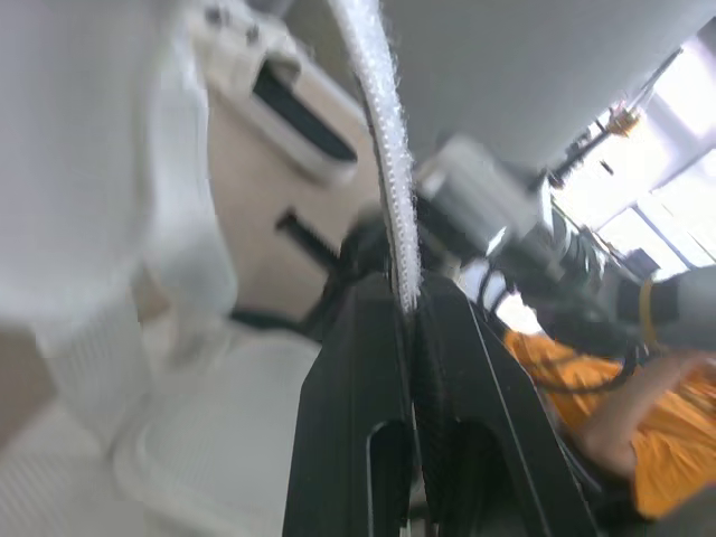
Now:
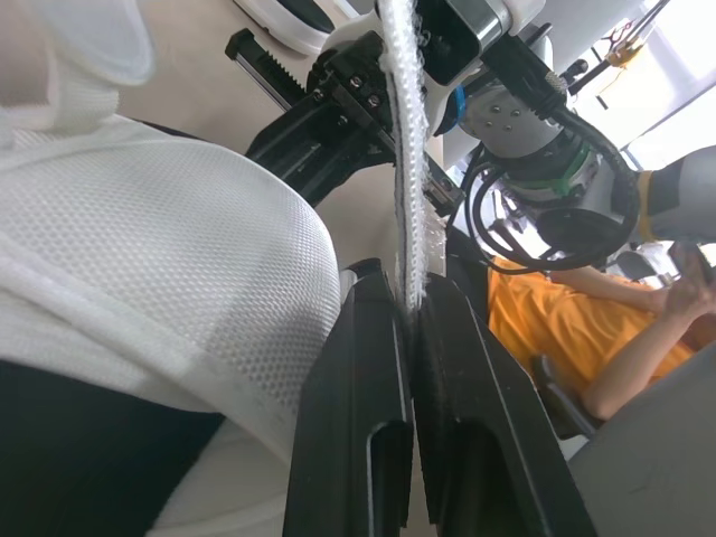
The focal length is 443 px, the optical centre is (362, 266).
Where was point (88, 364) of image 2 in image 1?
out of view
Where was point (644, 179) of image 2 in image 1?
[646, 293]
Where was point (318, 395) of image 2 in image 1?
on the gripper
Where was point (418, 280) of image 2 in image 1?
on the gripper
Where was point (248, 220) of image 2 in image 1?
hidden
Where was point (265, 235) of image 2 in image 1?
hidden
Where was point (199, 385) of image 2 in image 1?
out of view
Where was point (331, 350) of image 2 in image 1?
on the gripper
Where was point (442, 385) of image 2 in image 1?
on the gripper
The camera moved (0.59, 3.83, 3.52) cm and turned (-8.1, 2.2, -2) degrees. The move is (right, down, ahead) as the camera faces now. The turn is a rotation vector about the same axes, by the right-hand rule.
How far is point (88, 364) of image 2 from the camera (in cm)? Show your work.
Match in image 1: out of view, so can't triangulate
Estimated depth ≈ 7.2 cm
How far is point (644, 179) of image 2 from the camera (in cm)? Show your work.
Match in image 1: (646, 293)
Lens distortion: small
Corrected for the turn = (646, 293) rotated by (8.1, -2.2, 2) degrees = (623, 240)
Parallax in y = 240 - 179 = 61 px
Pixels from centre = 240 - 266 = -26 px
Depth = (focal length × move down - pixels from centre × move ahead) / parallax = (443 × 3.83 - (-26) × 3.52) / 61 = (1696.69 - (-91.52)) / 61 = 1788.21 / 61 = 29.3 cm
